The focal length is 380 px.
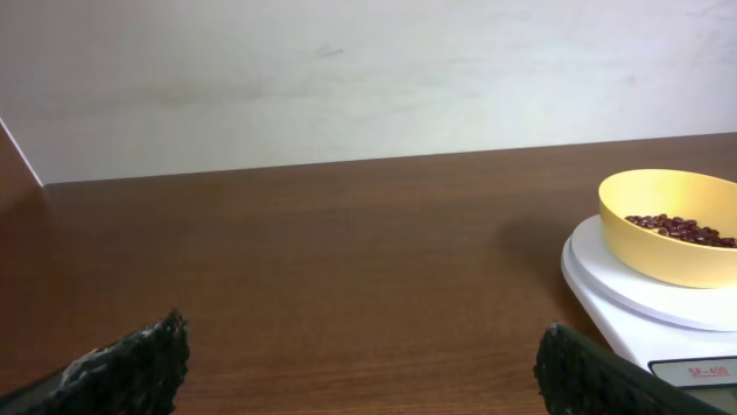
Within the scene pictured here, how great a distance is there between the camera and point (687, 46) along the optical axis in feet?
1.781

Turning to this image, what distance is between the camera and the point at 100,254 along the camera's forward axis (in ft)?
1.458

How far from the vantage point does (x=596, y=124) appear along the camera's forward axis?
0.600 m

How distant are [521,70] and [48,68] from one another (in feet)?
2.269

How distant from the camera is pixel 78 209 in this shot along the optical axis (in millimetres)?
552

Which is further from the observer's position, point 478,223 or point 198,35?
point 198,35

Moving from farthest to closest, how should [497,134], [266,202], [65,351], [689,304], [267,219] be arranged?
1. [497,134]
2. [266,202]
3. [267,219]
4. [65,351]
5. [689,304]

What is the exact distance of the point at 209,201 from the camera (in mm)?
542

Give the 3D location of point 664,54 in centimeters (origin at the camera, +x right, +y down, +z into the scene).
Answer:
(43.3, -22.5, 54.8)

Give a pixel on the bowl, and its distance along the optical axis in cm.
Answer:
(671, 254), 25.9 cm

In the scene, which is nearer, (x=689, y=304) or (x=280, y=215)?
(x=689, y=304)

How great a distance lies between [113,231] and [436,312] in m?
0.426

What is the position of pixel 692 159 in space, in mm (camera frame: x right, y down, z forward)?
(467, -70, 540)

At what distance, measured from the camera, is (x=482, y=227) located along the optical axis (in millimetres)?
433

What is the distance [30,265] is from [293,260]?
313 millimetres

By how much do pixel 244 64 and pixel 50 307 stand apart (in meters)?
0.378

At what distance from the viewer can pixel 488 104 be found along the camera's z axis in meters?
0.583

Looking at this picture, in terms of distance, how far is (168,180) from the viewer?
61.5cm
